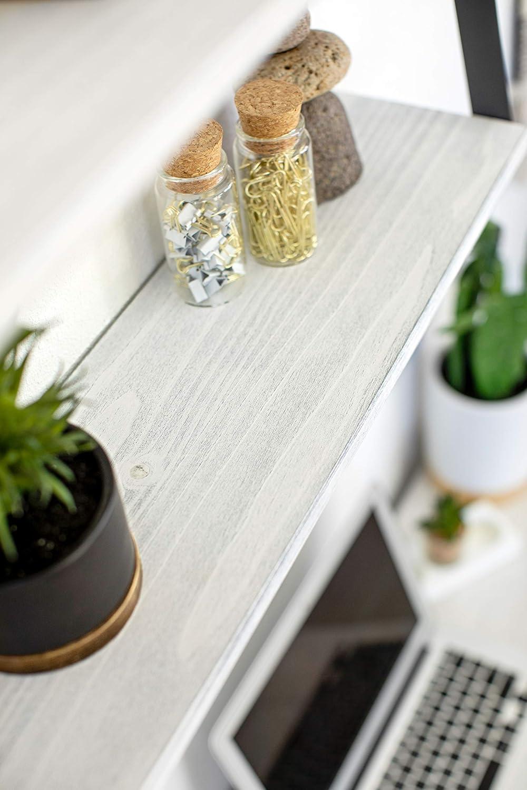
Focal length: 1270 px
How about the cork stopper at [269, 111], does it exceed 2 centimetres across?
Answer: Yes.
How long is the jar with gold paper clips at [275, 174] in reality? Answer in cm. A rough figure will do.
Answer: 9 centimetres.
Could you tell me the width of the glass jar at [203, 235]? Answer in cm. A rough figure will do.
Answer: 4 centimetres.
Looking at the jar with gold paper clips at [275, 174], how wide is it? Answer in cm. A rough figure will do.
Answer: 3 centimetres.
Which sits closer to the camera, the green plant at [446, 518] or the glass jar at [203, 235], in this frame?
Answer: The glass jar.
